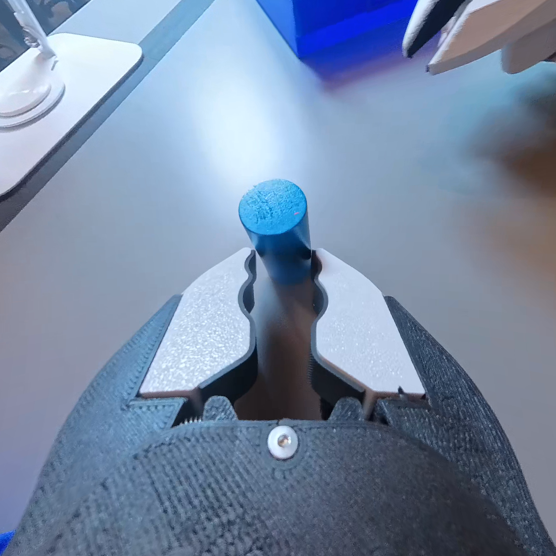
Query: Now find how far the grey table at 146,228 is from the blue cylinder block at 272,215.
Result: roughly 0.127 m
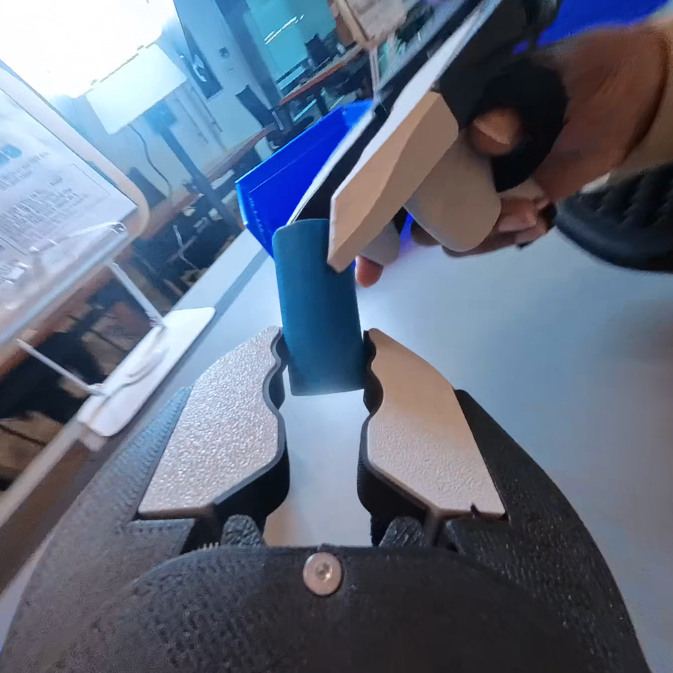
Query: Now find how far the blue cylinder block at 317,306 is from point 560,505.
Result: roughly 0.081 m
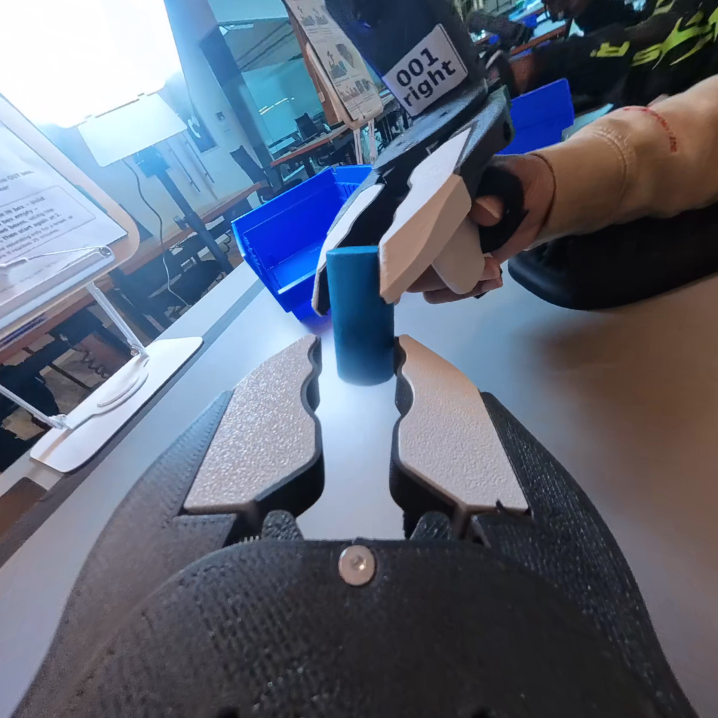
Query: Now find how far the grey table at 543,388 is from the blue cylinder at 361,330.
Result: roughly 0.140 m
